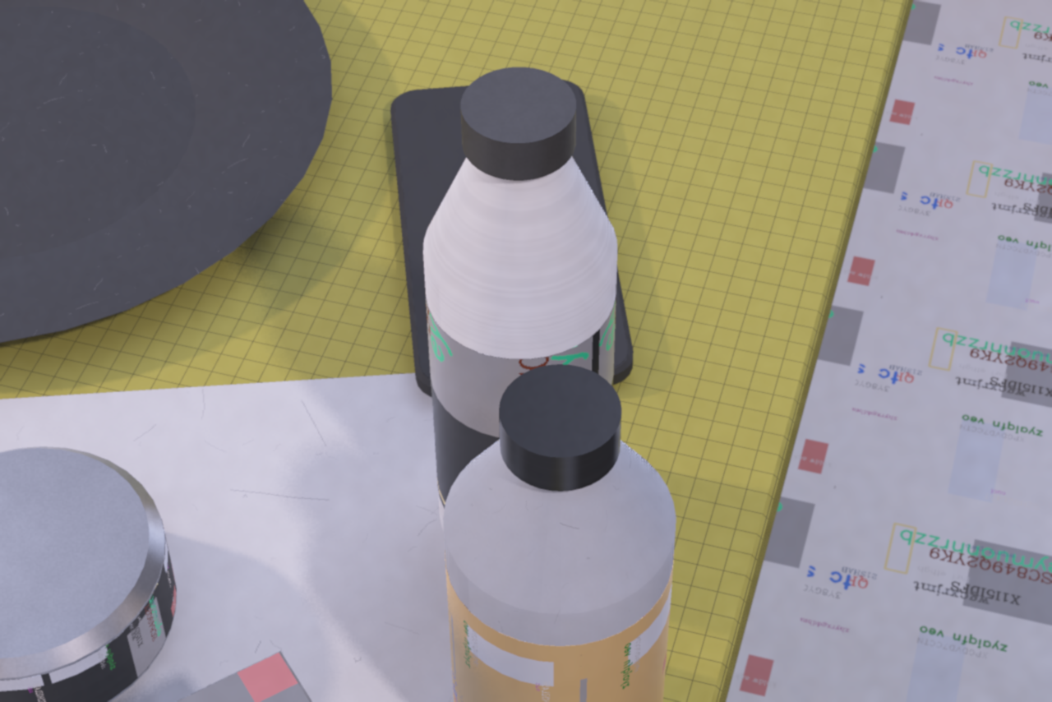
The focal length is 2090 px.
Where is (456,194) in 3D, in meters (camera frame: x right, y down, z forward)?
(-0.019, -0.042, 0.560)

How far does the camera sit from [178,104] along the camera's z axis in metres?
0.796

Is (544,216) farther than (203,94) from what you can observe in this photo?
No

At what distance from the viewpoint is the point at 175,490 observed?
0.674 m

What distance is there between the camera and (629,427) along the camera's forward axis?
691mm

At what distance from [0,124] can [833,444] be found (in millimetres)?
1189

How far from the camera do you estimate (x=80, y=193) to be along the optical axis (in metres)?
0.763

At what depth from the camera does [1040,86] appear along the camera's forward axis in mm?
2192

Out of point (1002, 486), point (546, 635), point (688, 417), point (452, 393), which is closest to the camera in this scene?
point (546, 635)

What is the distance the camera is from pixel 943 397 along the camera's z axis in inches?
74.93

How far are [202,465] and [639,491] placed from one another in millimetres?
204

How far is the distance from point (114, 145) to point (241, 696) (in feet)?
1.017

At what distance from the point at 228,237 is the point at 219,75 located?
3.86 inches

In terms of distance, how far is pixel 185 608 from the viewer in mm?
642

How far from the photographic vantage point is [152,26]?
826 millimetres

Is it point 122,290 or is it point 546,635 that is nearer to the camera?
point 546,635

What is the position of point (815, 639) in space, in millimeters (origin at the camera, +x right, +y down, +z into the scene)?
(239, 238, 1727)

